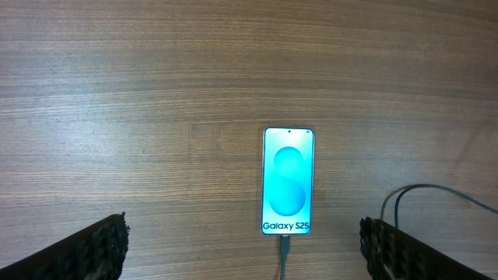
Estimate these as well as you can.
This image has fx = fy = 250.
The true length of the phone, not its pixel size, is fourteen centimetres.
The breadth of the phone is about seven centimetres.
